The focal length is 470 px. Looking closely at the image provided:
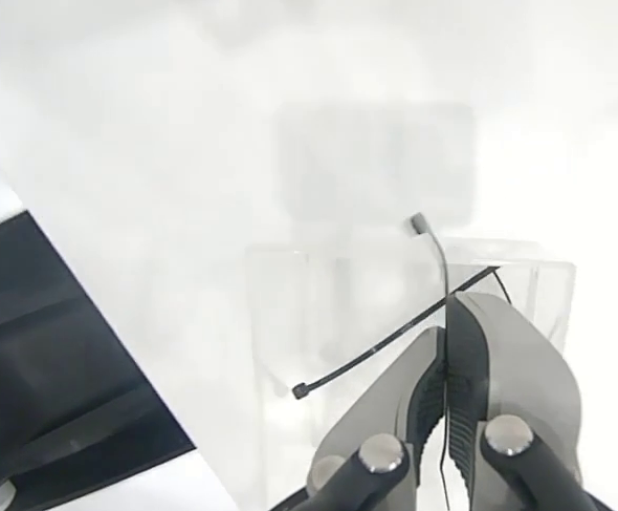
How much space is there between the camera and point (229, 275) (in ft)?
0.62

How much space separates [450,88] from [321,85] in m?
0.04

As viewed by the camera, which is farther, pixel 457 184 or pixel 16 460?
pixel 16 460

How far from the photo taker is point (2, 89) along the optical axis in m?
0.20

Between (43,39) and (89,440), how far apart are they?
0.55 metres

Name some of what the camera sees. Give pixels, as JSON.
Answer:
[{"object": "clear stand", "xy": [321, 298]}, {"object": "black zip tie", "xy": [445, 280]}]

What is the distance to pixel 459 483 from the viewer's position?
174mm

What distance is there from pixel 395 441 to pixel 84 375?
0.59 meters

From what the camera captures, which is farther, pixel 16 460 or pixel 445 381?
pixel 16 460

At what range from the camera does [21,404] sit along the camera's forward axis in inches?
22.90

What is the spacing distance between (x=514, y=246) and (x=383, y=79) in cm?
7.1

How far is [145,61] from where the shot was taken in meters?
0.19

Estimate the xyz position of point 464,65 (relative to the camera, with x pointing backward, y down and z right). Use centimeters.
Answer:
(-15.3, -6.1, 5.2)

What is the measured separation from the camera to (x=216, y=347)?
19.6 cm

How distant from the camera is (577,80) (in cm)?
14.2

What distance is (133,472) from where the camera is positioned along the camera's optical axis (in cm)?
63.4

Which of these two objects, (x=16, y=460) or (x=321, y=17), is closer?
(x=321, y=17)

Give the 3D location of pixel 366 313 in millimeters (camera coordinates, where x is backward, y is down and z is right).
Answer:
(-175, 22, 23)
